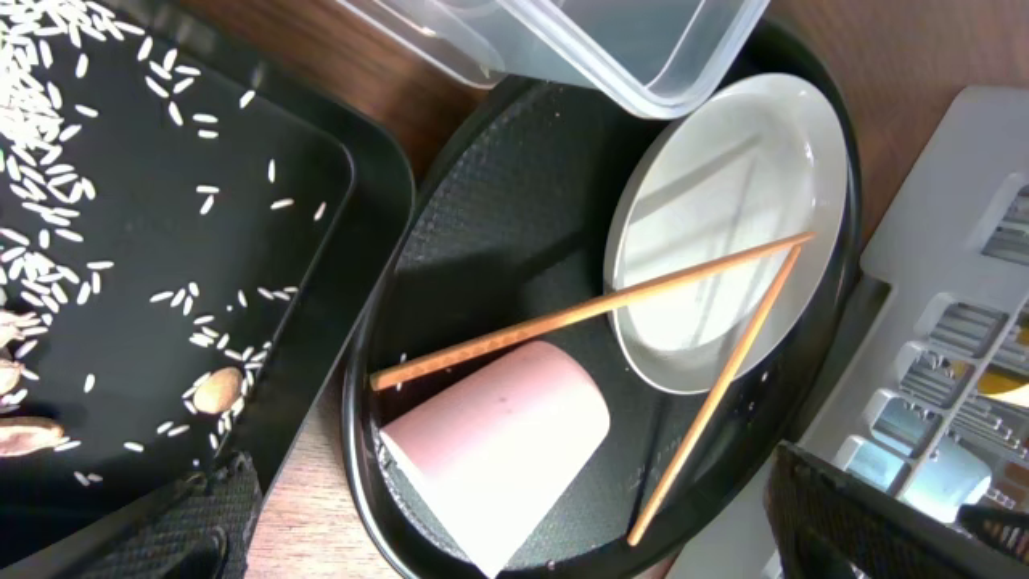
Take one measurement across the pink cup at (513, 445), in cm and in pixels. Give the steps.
Physical size ≈ 8.4 cm
Edges: (431, 508), (593, 386)
Size in pixels = √((593 − 431)² + (508 − 386)²) = 203 px
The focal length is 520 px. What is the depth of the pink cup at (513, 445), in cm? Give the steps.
Depth = focal length × physical size / size in pixels = 520 × 8.4 / 203 = 21.5 cm
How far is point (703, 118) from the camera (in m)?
0.27
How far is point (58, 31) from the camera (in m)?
0.14
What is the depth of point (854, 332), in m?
0.41
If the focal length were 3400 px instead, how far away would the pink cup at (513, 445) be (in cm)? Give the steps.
Depth = focal length × physical size / size in pixels = 3400 × 8.4 / 203 = 140.7 cm
